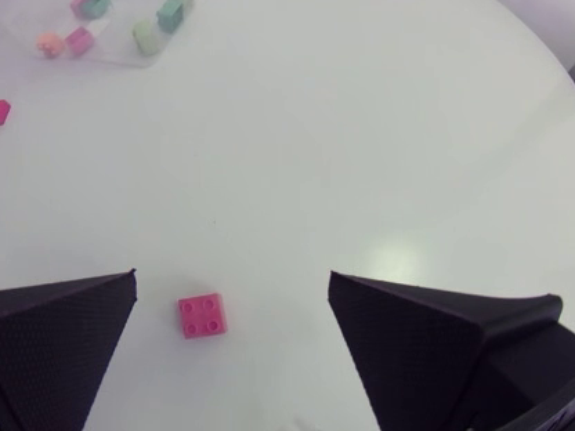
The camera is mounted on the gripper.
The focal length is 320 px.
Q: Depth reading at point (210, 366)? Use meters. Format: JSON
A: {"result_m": 0.227}
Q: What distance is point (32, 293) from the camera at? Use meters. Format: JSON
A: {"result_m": 0.057}
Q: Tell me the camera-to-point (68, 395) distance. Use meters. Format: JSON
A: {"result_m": 0.058}
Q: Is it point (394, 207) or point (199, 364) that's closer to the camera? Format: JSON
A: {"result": "point (199, 364)"}
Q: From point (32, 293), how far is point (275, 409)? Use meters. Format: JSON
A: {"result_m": 0.220}
